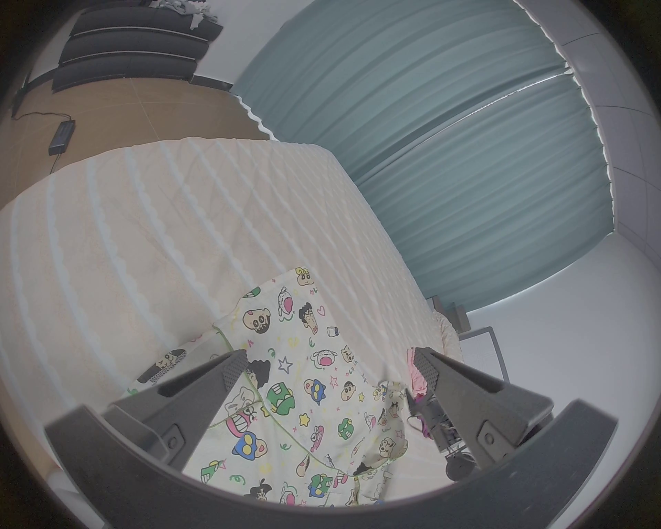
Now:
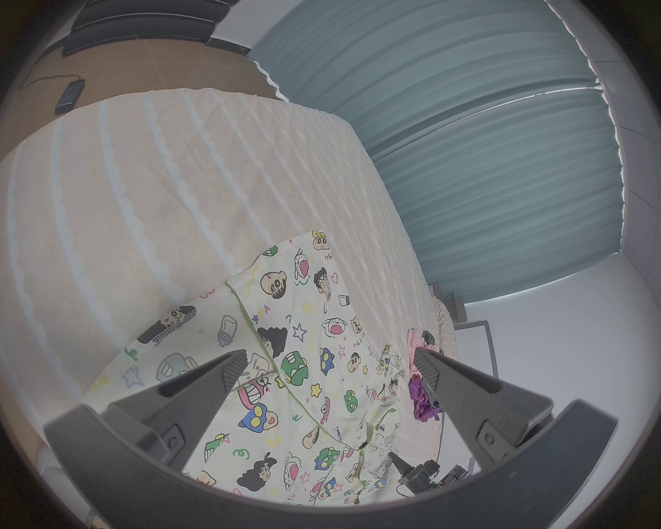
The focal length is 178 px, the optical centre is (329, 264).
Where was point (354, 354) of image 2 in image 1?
[348, 383]
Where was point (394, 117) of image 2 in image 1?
[374, 140]
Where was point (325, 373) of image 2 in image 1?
[318, 403]
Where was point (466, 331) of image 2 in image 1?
[471, 340]
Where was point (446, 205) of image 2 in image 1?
[434, 218]
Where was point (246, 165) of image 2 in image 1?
[226, 213]
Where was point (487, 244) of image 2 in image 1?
[480, 250]
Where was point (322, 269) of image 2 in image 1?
[307, 304]
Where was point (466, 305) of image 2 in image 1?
[468, 313]
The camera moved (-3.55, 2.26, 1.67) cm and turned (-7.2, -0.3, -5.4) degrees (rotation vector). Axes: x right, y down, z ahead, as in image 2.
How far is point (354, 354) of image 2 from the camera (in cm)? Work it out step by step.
In image 1: (348, 383)
Lens distortion: too large to triangulate
Depth by eye ≈ 35.8 cm
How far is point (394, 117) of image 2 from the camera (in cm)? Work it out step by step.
In image 1: (374, 140)
Lens distortion: too large to triangulate
Depth by eye ≈ 102.4 cm
